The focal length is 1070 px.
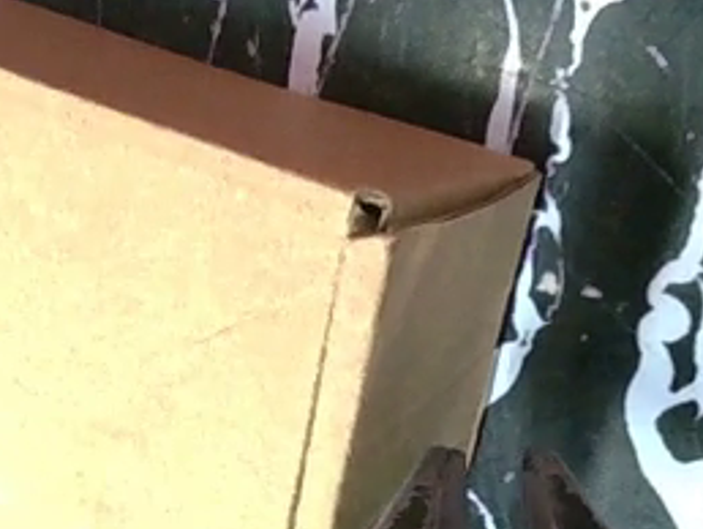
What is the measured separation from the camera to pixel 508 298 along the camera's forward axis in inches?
6.53

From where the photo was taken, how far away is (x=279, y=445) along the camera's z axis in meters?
0.131

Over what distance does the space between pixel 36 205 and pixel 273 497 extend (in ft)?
0.156

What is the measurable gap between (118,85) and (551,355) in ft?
0.248

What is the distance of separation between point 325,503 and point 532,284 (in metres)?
0.056

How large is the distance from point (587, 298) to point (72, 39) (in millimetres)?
90

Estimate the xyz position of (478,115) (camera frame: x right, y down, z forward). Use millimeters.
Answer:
(20, -23, 167)

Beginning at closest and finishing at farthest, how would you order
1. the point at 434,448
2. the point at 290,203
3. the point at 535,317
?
the point at 290,203 → the point at 434,448 → the point at 535,317

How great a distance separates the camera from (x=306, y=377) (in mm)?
128

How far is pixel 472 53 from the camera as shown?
0.165 m

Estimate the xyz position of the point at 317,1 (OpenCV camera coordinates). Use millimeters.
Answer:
(-5, -42, 177)

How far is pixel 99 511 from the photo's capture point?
0.149 meters

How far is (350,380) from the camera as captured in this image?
123 mm

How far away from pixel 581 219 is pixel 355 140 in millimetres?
38

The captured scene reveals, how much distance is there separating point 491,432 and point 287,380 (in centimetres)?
5.8

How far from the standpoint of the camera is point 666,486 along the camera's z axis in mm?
163

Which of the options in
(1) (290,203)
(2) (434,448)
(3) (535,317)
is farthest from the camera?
(3) (535,317)

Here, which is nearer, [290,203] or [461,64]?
[290,203]

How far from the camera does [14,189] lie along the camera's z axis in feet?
0.472

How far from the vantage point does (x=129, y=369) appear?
14.1cm

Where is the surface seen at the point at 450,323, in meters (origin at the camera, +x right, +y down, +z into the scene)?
(0.014, 0.008, 0.144)

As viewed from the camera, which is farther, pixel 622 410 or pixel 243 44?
pixel 243 44
